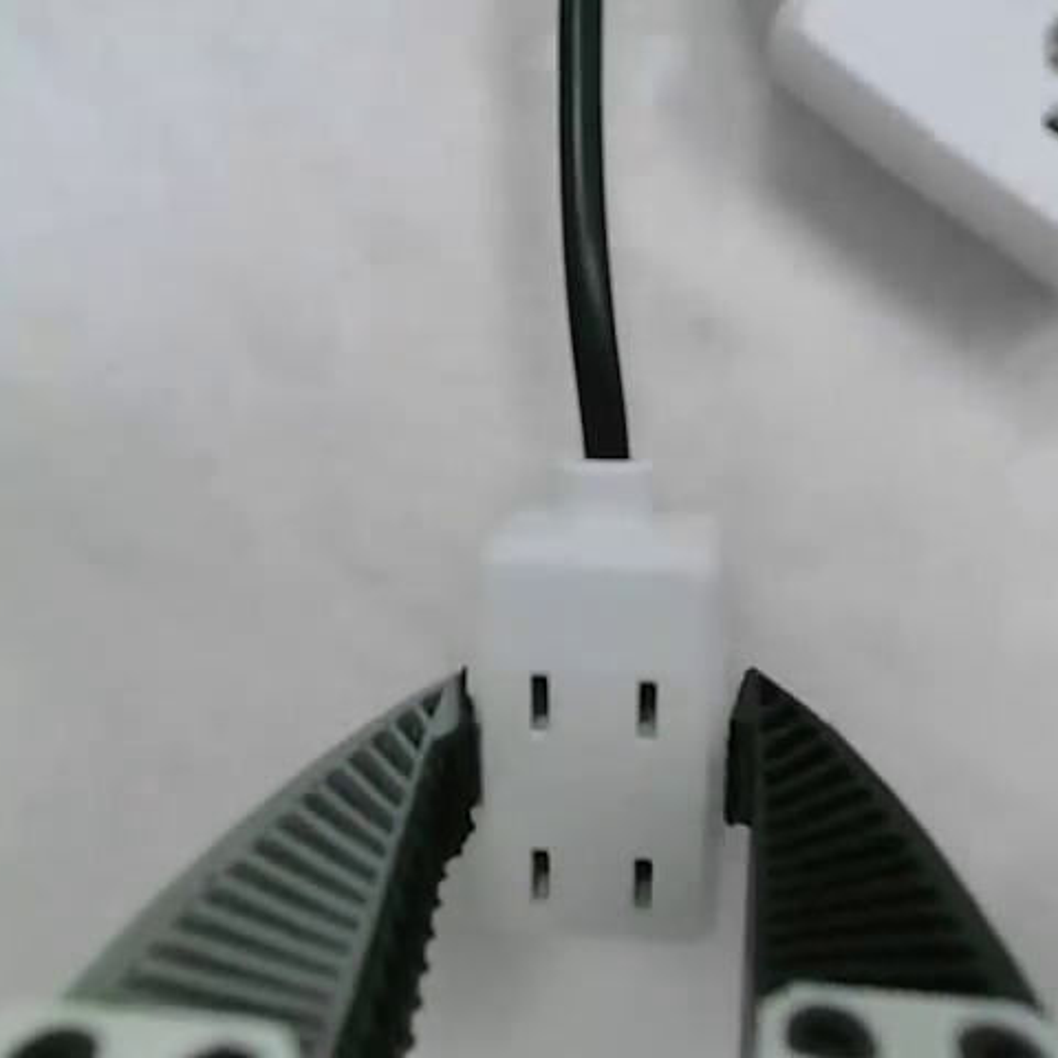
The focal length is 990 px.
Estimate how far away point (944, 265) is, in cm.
12.0
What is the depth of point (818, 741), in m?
0.110
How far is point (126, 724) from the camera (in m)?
0.148
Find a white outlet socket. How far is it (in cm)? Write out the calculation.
Position in the image: (602, 594)
Edge pixels: (596, 930), (602, 461)
Size in pixels = sqrt((602 - 596)^2 + (930 - 461)^2) = 469 px
Physical size ≈ 5.5 cm
Depth = focal length * physical size / size in pixels = 990 * 5.5 / 469 = 11.6 cm
